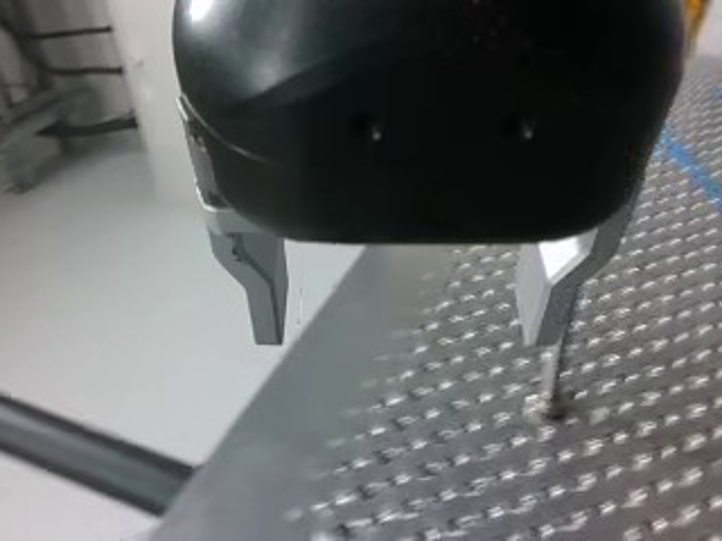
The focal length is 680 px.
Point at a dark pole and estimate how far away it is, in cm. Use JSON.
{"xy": [131, 474], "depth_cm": 33.9}
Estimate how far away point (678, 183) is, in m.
0.480
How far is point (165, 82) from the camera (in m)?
1.588
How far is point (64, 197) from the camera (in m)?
1.884
